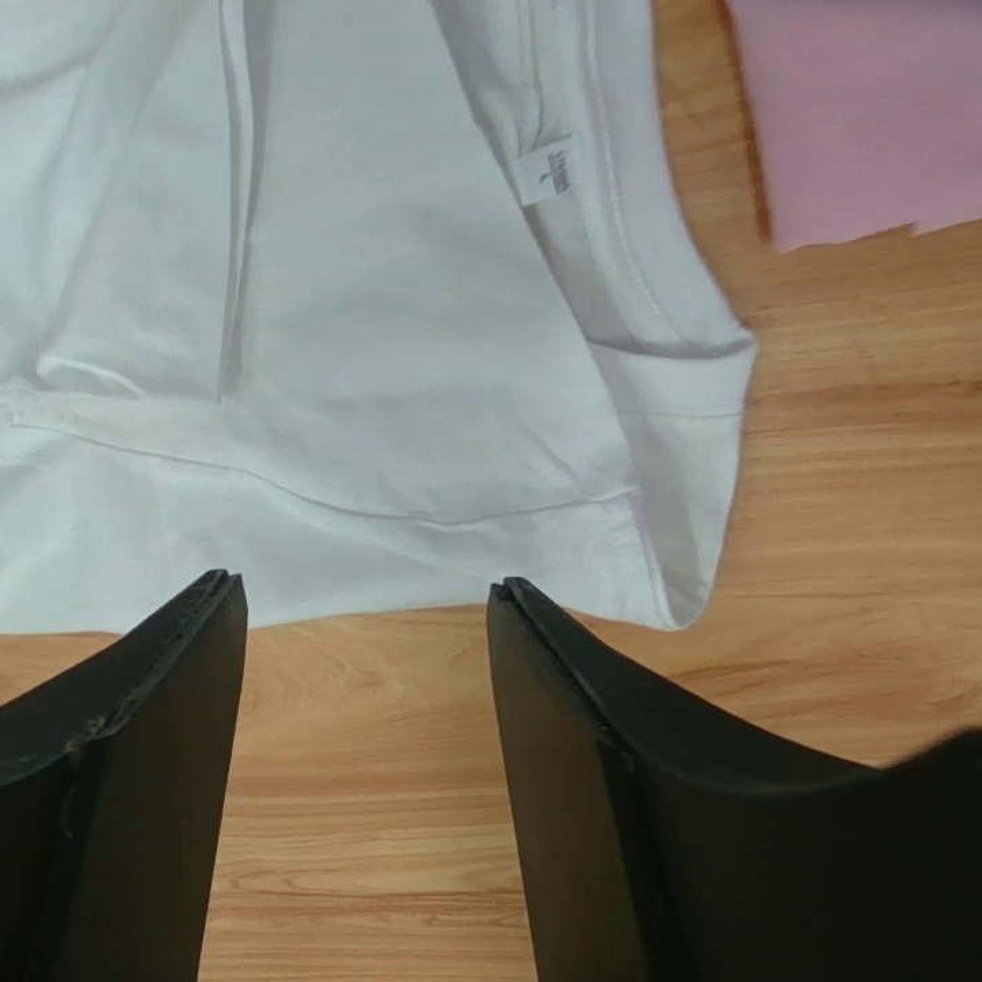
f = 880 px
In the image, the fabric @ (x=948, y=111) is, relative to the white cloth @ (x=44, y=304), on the right.
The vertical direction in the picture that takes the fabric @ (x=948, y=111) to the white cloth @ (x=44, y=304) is down.
